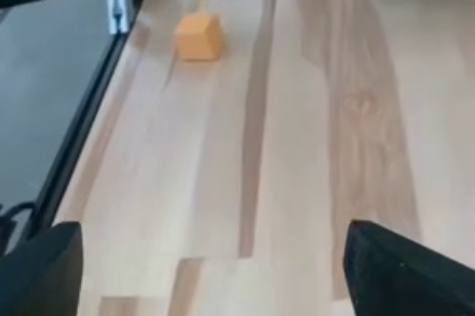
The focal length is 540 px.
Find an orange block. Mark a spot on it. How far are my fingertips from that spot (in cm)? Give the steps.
Where the fingertips would meet: pixel (219, 246), depth ≈ 10.9 cm
Orange block: pixel (197, 37), depth ≈ 43.9 cm
Forward = object depth - fingertip depth = 43.9 - 10.9 = 33.0 cm
Right of the fingertips ≈ 1.5 cm
Down from the fingertips ≈ -11.5 cm
Total distance = √(forward² + right² + down²) = √(33.0² + 1.5² + (-11.5)²) = 35.0 cm
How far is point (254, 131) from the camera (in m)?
0.376
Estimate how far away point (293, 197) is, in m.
0.324
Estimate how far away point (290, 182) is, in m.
0.334
